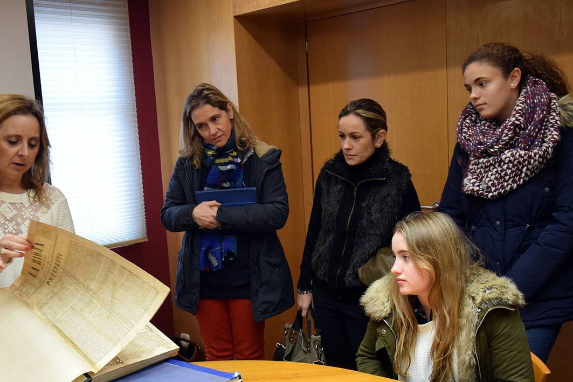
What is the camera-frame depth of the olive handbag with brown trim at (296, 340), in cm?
266.0
